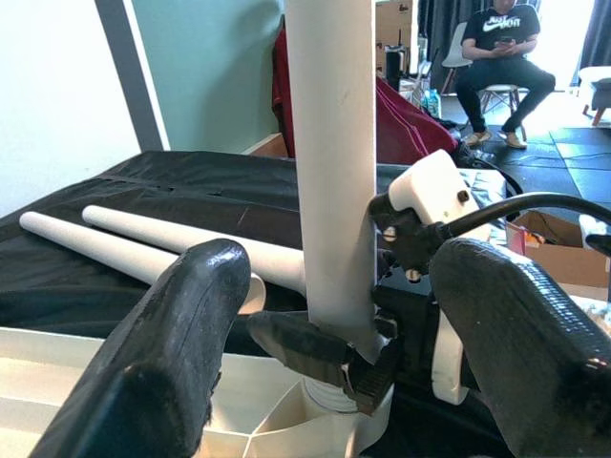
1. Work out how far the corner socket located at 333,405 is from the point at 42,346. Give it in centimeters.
22.9
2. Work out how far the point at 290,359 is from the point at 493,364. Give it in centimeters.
11.3
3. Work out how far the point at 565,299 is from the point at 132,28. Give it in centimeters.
99.1
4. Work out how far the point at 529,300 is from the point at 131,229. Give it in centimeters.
48.3
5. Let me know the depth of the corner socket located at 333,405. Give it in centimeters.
18.6
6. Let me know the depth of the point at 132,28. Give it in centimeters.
83.1
